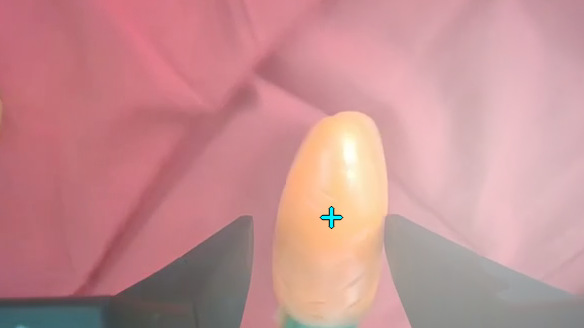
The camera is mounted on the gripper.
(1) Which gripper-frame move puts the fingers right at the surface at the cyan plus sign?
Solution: Right 0 cm, up 1 cm, back 1 cm
